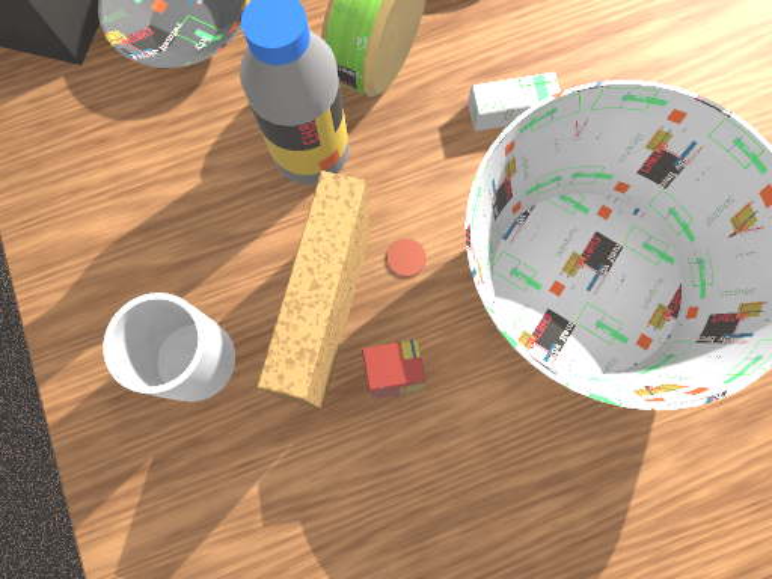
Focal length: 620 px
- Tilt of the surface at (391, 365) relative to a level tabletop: 0°
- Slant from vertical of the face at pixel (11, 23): 0°
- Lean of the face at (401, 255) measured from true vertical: 90°
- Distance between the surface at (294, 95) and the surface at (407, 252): 12.2 centimetres
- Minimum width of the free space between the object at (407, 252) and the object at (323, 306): 1.4 centimetres
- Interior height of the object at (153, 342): 6.3 centimetres
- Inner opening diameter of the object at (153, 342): 4.4 centimetres
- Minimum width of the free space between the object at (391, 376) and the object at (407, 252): 4.9 centimetres
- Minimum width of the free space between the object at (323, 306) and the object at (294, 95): 2.8 centimetres
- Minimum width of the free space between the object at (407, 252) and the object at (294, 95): 6.0 centimetres
